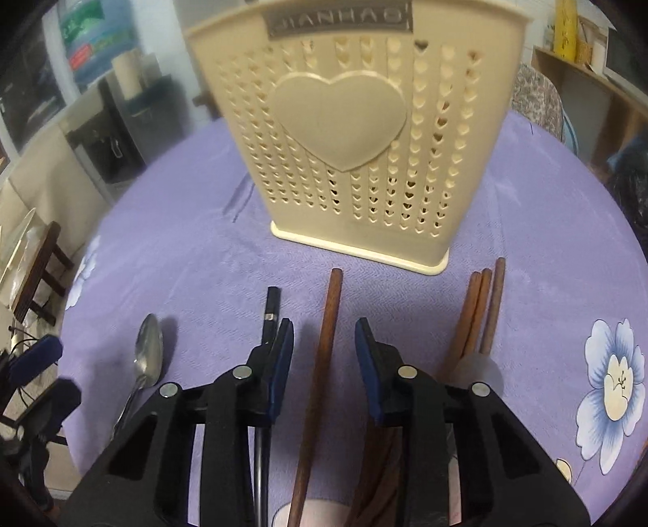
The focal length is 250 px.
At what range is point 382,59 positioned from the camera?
6.0 centimetres

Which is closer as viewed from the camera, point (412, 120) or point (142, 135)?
point (412, 120)

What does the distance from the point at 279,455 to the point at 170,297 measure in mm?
139

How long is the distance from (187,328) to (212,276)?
0.044 m

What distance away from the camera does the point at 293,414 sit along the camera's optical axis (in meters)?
0.117

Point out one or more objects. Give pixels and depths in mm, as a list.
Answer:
- brown chopstick (326,365): 129 mm
- black chopstick (270,304): 152 mm

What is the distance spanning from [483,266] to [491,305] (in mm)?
34

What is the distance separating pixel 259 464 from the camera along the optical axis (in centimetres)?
9.8

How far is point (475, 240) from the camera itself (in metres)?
0.161

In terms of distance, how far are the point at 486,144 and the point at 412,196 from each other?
45 mm

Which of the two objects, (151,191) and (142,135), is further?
(142,135)

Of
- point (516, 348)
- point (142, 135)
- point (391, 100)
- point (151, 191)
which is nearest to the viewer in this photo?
point (391, 100)

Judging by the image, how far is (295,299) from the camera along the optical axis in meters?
0.156

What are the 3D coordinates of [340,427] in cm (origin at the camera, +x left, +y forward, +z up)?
(-0.9, 11.0, -8.6)

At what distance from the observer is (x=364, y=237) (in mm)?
151

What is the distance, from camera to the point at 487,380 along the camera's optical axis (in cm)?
9.8

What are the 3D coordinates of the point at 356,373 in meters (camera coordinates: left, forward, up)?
(-0.018, 0.126, -0.061)

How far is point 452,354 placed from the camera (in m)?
0.119
